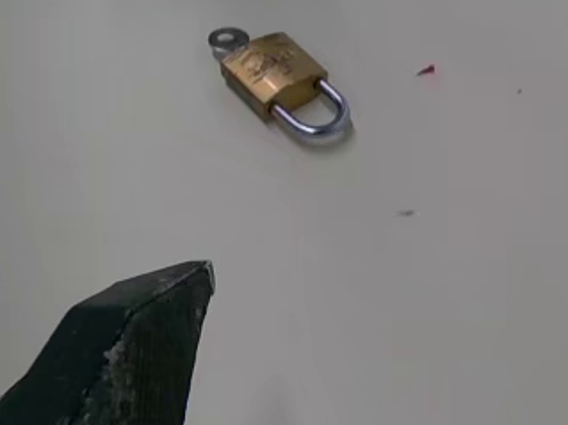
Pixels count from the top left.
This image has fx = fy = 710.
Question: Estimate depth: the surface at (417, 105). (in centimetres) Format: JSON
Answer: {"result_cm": 21.3}

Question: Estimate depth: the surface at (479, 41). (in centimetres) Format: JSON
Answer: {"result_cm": 22.7}

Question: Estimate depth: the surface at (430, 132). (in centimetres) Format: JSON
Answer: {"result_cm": 20.7}

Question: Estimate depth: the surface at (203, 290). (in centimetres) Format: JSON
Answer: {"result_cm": 10.3}

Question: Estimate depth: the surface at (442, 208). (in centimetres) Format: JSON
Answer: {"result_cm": 19.2}

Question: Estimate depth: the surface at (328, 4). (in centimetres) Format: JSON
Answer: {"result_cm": 24.0}

